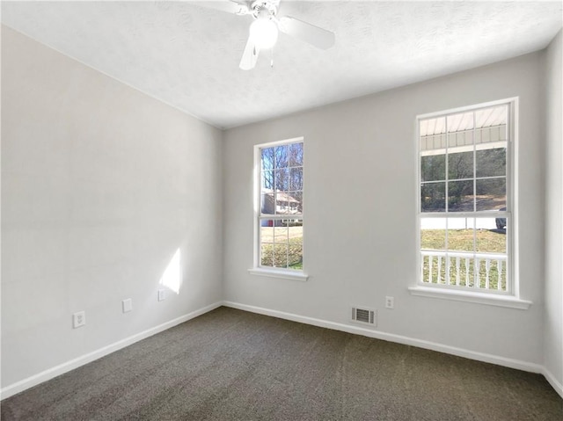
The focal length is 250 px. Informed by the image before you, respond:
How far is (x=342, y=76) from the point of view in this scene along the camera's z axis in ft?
7.88

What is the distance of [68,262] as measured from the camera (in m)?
2.10

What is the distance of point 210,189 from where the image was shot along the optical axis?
357 cm

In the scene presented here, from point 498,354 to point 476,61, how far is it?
8.24 feet

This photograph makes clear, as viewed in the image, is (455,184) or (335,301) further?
(335,301)

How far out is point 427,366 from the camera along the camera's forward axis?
7.05 ft

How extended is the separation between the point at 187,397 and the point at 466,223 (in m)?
2.78

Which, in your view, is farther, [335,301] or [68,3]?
[335,301]

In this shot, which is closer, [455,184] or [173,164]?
[455,184]

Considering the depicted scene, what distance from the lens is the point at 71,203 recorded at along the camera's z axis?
6.98ft

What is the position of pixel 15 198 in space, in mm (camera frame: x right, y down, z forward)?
(-1900, -88, 1818)

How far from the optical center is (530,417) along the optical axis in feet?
5.32

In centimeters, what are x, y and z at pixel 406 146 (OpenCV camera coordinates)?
(126, -65, 256)

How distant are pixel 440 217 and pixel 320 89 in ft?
5.78

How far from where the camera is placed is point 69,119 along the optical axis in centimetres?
213

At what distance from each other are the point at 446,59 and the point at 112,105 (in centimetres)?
303

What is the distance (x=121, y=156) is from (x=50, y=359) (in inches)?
70.5

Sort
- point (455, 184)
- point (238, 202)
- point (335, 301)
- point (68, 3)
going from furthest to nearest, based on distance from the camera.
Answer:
1. point (238, 202)
2. point (335, 301)
3. point (455, 184)
4. point (68, 3)

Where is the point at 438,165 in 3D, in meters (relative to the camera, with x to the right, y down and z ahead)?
(1.56, -0.45, 2.53)

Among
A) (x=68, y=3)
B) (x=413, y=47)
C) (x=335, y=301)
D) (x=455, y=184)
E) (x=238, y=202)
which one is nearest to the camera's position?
(x=68, y=3)

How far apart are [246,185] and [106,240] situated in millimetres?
1777

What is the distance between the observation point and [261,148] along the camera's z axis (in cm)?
360

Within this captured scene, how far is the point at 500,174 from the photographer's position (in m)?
2.29
